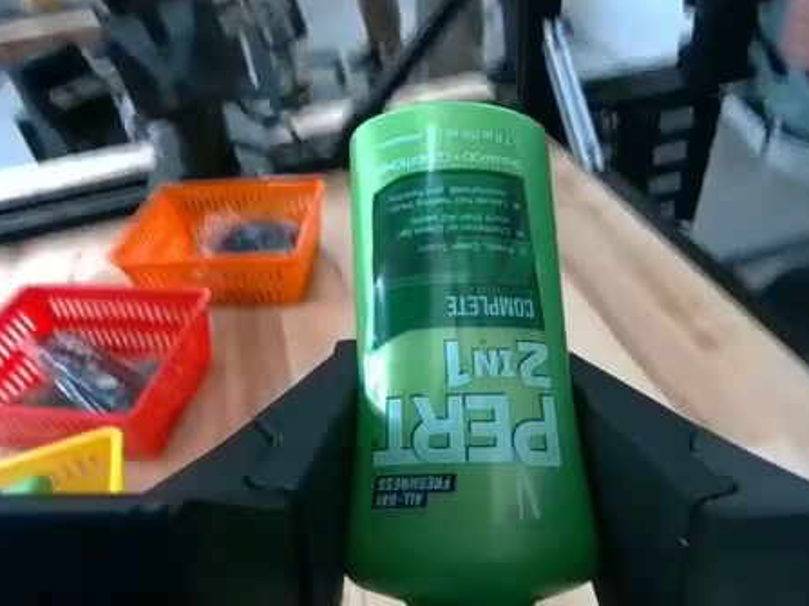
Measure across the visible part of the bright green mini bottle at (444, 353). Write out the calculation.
Actual span ≈ 3.2 cm
Edge pixels: (357, 353), (567, 353)
Span in pixels = 567 - 357 = 210 px
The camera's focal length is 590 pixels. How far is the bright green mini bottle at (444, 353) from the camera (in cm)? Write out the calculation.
Distance = focal length · actual span / span in pixels = 590 · 3.2 / 210 = 9.0 cm
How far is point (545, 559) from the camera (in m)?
0.076
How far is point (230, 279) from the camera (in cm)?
58.2
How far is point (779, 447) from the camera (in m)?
0.393
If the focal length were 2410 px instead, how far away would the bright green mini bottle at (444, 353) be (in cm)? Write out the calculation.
Distance = focal length · actual span / span in pixels = 2410 · 3.2 / 210 = 36.7 cm
